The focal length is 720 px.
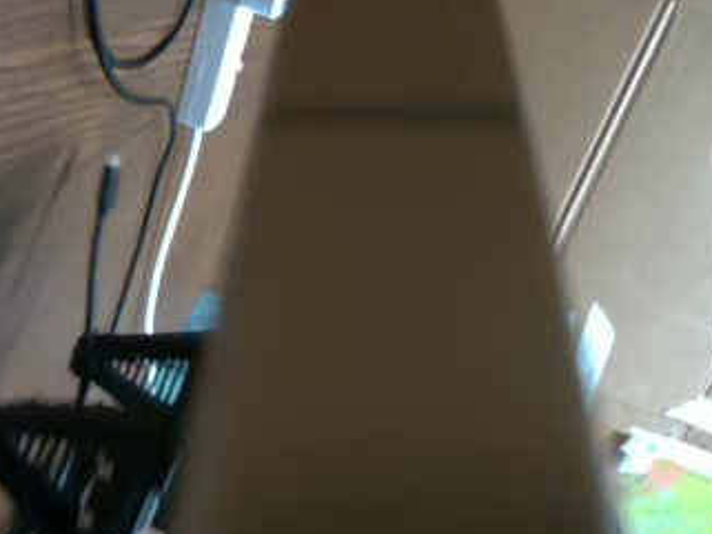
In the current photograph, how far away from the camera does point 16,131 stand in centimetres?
31.5

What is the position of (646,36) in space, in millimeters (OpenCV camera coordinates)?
(372, -295, 880)

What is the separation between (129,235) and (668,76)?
71.1 centimetres

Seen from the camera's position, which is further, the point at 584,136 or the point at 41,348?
the point at 584,136

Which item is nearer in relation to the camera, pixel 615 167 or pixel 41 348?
pixel 41 348

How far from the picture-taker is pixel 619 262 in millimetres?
1013

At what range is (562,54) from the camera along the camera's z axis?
0.899 m

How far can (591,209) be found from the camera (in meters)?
0.984

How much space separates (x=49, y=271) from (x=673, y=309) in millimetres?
890

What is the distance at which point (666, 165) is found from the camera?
948mm

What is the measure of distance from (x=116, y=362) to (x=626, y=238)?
0.799 m

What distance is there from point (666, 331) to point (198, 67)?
32.19 inches

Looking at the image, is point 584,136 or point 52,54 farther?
point 584,136

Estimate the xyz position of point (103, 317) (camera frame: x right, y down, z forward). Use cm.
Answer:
(-18.8, 3.7, 55.7)

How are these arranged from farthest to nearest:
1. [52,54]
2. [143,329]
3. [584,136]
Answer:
1. [584,136]
2. [143,329]
3. [52,54]

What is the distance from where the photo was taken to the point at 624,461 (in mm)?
1149

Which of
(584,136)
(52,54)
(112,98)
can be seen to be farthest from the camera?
(584,136)

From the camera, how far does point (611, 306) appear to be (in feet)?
3.423

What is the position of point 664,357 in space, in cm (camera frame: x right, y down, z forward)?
(46.7, 13.8, 107.0)

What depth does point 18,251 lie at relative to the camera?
0.365 metres

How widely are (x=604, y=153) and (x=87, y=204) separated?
0.721 metres

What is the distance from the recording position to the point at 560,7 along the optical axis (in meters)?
0.874

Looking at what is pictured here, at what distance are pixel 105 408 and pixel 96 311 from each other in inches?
10.65
